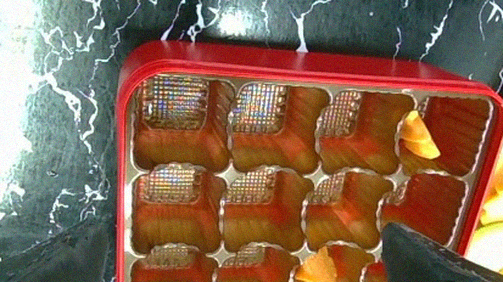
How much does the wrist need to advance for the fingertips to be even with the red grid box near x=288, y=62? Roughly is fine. approx. 10 cm
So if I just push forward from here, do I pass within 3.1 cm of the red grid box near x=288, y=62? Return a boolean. true
